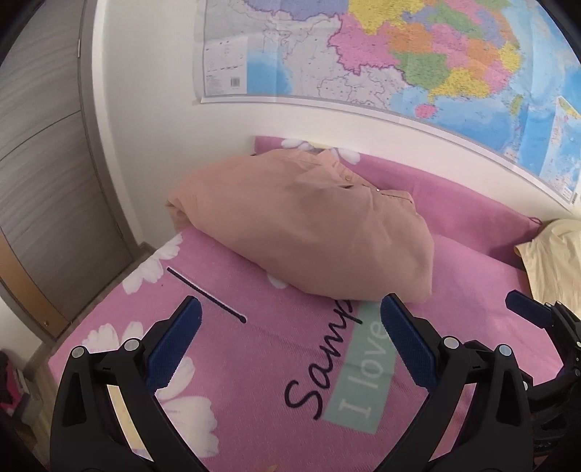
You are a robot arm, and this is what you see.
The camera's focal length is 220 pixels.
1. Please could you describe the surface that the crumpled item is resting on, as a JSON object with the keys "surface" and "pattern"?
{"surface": "pink fabric cover", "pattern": "white flowers and lettering"}
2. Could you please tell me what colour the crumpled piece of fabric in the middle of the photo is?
The crumpled fabric is a pinkish beige.
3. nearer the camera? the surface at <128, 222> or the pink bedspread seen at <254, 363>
pink bedspread seen at <254, 363>
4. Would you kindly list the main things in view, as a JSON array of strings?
["crumpled cloth", "patterned cover", "map", "wall", "gripper fingers"]
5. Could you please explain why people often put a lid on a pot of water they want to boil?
A lid traps heat and steam, so the water comes to the boil faster.
